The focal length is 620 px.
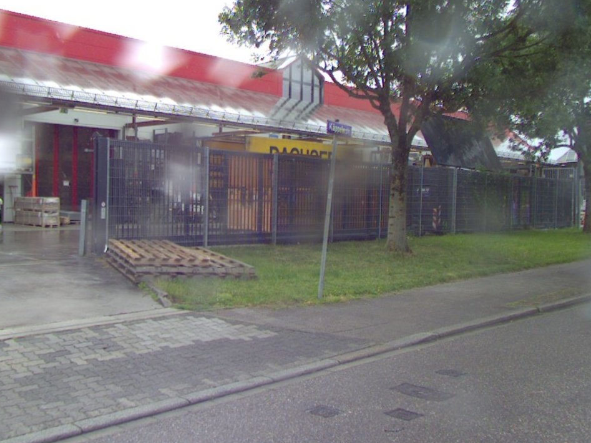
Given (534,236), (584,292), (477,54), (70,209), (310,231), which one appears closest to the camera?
(584,292)

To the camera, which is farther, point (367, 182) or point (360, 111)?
point (360, 111)

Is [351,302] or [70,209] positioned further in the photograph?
[70,209]

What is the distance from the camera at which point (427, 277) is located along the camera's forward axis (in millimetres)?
12716

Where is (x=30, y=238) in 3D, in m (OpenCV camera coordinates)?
(-10.47, 0.65, 23.21)

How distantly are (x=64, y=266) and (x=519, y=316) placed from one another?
7519mm

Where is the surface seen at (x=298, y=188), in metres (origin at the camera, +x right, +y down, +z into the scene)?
(0.05, -0.94, 18.91)

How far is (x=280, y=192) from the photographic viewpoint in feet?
60.0

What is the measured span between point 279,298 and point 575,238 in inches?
715

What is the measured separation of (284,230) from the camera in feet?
57.2

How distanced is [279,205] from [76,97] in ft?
30.8

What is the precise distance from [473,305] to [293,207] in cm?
807

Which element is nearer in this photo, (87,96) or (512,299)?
(512,299)

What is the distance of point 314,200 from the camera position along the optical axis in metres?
18.3

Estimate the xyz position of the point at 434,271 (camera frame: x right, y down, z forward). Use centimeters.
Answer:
(279, 98, 1365)

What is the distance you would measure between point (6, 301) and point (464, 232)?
64.7 ft

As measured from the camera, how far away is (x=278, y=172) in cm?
1773

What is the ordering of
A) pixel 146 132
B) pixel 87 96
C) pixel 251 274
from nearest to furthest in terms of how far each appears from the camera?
pixel 251 274, pixel 87 96, pixel 146 132

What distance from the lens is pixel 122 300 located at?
27.2ft

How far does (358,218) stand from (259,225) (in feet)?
17.1

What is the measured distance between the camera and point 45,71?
26253 millimetres

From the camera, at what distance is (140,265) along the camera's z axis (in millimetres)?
9552

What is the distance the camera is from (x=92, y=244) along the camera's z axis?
41.9ft
